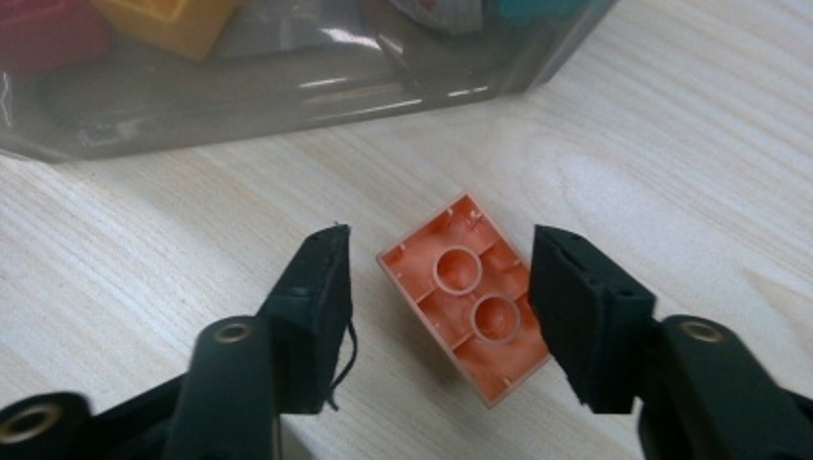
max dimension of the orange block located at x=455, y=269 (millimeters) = 47
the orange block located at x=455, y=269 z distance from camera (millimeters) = 114
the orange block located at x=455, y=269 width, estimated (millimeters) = 32
